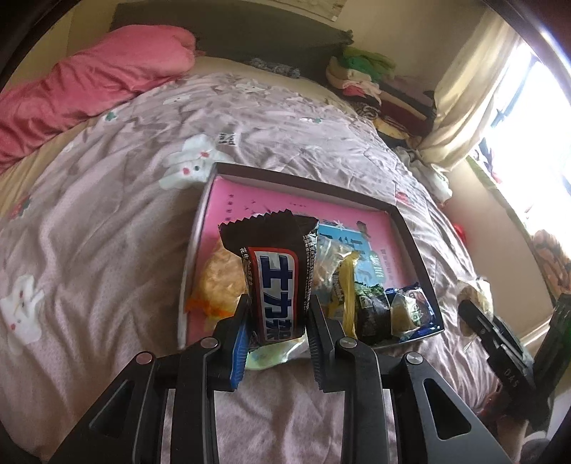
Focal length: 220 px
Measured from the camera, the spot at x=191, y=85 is 52 cm away.
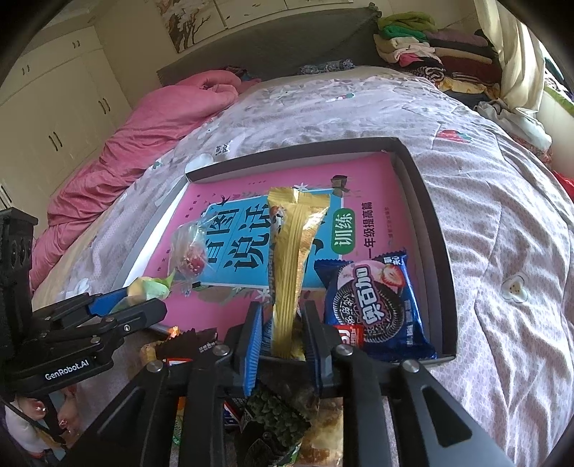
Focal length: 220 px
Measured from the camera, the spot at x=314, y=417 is 9 cm away.
